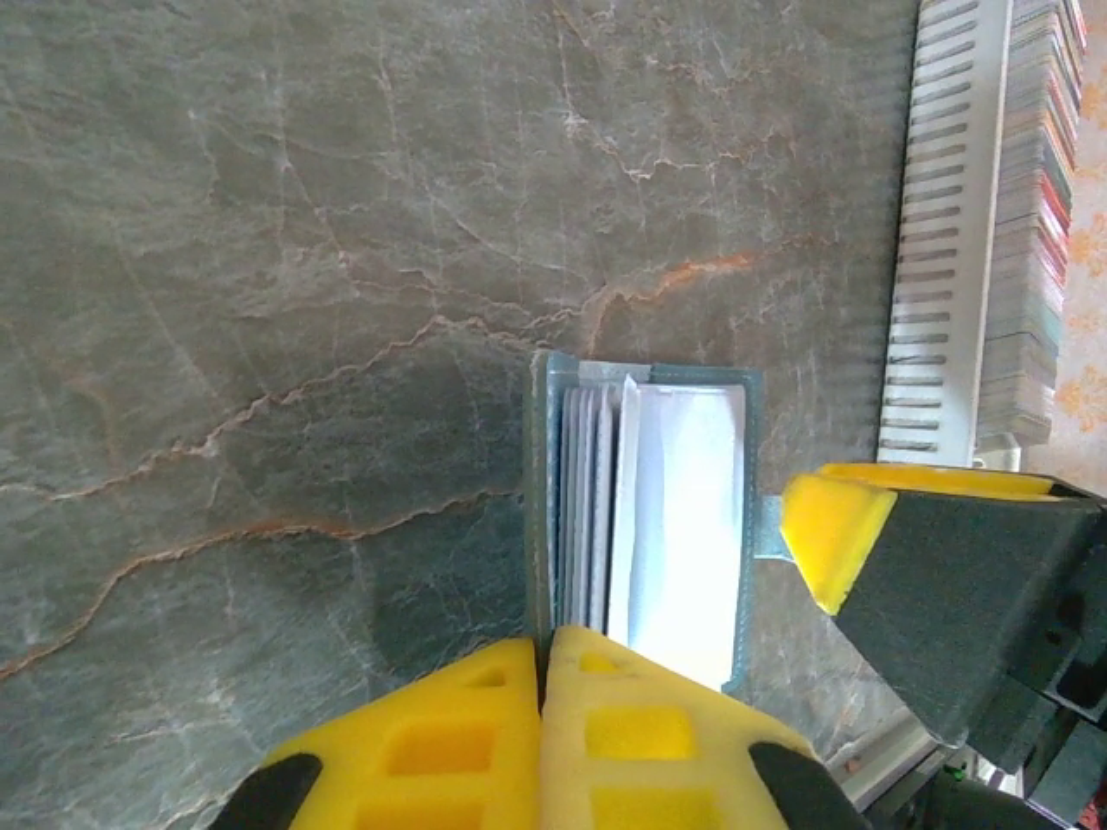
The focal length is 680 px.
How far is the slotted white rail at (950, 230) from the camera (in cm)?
30.0
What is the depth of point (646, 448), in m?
0.168
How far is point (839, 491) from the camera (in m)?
0.168
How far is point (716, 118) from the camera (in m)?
0.204
